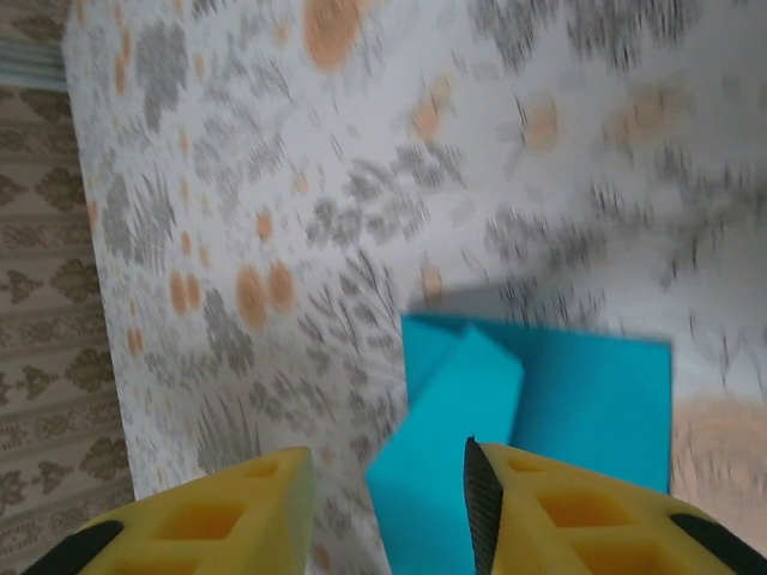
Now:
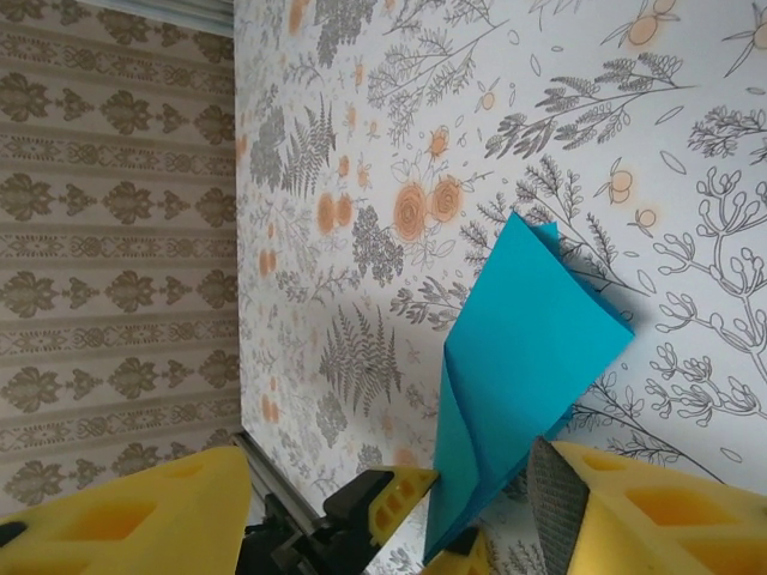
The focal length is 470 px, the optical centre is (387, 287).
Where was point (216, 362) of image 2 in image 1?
[100, 452]
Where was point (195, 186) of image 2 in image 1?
[47, 260]
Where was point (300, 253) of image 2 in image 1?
[161, 334]
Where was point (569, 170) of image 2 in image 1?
[384, 266]
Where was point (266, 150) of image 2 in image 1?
[115, 218]
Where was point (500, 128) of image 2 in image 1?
[316, 214]
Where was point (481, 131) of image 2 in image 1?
[299, 216]
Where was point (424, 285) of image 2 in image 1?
[275, 380]
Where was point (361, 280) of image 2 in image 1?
[220, 370]
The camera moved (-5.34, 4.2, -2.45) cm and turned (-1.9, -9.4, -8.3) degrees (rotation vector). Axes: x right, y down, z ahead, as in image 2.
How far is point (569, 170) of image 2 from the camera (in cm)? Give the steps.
Same point in image 1: (384, 266)
Lens distortion: small
Without the rotation = (384, 266) rotated by (1.9, 9.4, 8.3) degrees = (466, 255)
Disparity in x = 466 - 569 = -103 px
Pixels from centre = 466 - 387 = 79 px
Depth = (focal length * move right - pixels from centre * move ahead) / disparity = (470 * (-5.34) - 79 * (-2.45)) / (-103) = (-2509.8 - (-193.55)) / (-103) = -2316.25 / (-103) = 22.5 cm
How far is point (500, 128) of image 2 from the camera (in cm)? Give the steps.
Same point in image 1: (316, 214)
Lens distortion: small
Without the rotation = (316, 214) rotated by (1.9, 9.4, 8.3) degrees = (406, 195)
Disparity in x = 406 - 500 = -94 px
Pixels from centre = 406 - 387 = 19 px
Depth = (focal length * move right - pixels from centre * move ahead) / disparity = (470 * (-5.34) - 19 * (-2.45)) / (-94) = (-2509.8 - (-46.55)) / (-94) = -2463.25 / (-94) = 26.2 cm
